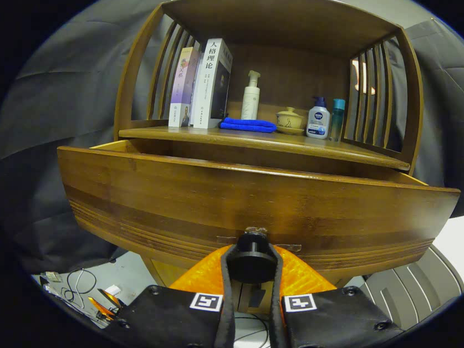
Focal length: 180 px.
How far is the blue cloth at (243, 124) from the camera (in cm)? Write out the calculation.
Actual size ≈ 13.3 cm
Edges: (220, 122), (276, 127)
Apparent size = sqrt((276 - 220)^2 + (127 - 122)^2) = 56 px
Distance from the camera = focal length * actual size / apparent size = 180 * 13.3 / 56 = 42.8 cm
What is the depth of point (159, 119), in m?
0.382
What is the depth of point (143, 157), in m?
0.129
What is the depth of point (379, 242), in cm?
14.8
